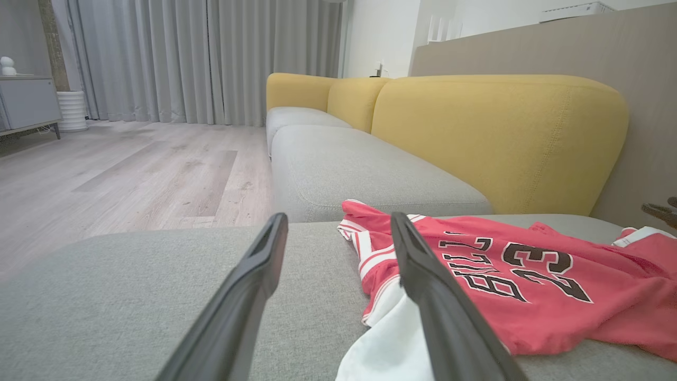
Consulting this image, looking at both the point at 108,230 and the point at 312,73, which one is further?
the point at 312,73

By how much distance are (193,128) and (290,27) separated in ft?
5.470

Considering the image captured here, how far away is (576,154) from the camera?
2.059ft

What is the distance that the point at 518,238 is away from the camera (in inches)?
13.13

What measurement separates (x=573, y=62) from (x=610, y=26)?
4.91 inches

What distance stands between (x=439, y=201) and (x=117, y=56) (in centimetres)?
372.5

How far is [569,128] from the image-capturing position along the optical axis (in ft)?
1.976

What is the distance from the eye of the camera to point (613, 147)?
2.136 feet

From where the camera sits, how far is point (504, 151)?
724mm

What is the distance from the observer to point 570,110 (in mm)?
595

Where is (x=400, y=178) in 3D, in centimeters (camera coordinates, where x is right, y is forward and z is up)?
(16.9, 70.3, 6.4)

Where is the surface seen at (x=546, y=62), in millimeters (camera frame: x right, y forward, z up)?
(746, 887, 501)

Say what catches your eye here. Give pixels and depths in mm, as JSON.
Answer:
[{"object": "yellow padded backrest", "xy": [497, 137], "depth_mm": 745}]

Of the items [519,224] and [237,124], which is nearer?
[519,224]

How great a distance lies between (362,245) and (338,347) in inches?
4.43

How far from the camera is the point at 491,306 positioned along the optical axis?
23.8 cm

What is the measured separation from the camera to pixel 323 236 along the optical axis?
1.227ft

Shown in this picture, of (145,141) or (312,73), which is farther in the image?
(312,73)
